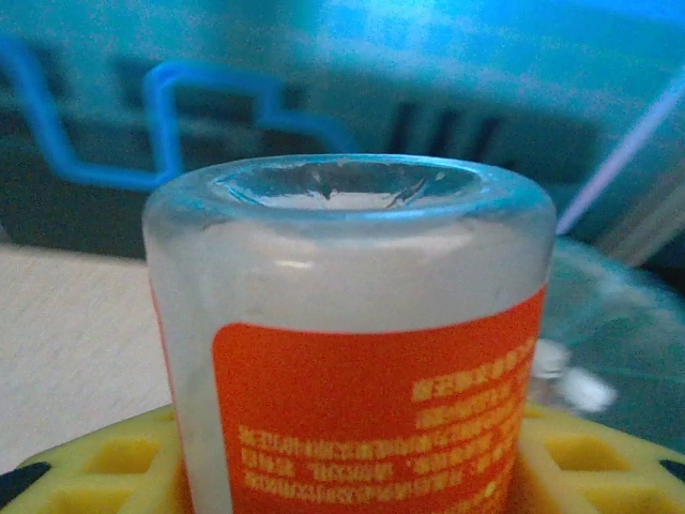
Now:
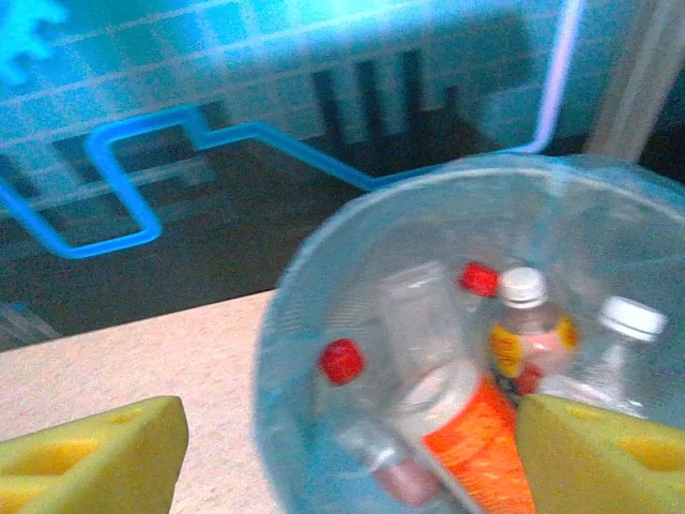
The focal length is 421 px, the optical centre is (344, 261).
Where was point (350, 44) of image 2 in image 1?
[447, 88]
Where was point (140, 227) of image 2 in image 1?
[157, 168]
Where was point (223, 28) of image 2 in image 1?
[347, 22]
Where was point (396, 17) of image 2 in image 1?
[497, 83]
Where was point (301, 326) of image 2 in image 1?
hidden
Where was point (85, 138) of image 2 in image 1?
[151, 64]
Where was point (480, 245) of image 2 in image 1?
hidden
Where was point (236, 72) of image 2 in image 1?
[334, 67]
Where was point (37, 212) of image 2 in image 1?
[55, 114]
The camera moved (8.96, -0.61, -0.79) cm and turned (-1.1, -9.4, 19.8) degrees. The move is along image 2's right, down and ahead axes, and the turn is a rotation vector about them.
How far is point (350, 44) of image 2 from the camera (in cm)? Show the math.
In image 1: (447, 88)
Lens distortion: small
With the camera's turn undone = (447, 88) rotated by (1.1, 9.4, -19.8) degrees = (452, 33)
Shift in x = 452 - 350 = 102 px
Pixels from centre = 452 - 344 = 108 px
Depth = (focal length × move right - pixels from centre × move ahead) / shift = (421 × 8.96 - 108 × (-0.79)) / 102 = (3772.16 - (-85.32)) / 102 = 3857.48 / 102 = 37.8 cm
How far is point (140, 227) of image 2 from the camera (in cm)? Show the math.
In image 1: (157, 168)
Lens distortion: small
With the camera's turn undone = (157, 168) rotated by (1.1, 9.4, -19.8) degrees = (213, 219)
Shift in x = 213 - 140 = 73 px
Pixels from centre = 213 - 344 = -131 px
Depth = (focal length × move right - pixels from centre × move ahead) / shift = (421 × 8.96 - (-131) × (-0.79)) / 73 = (3772.16 - 103.49) / 73 = 3668.67 / 73 = 50.3 cm
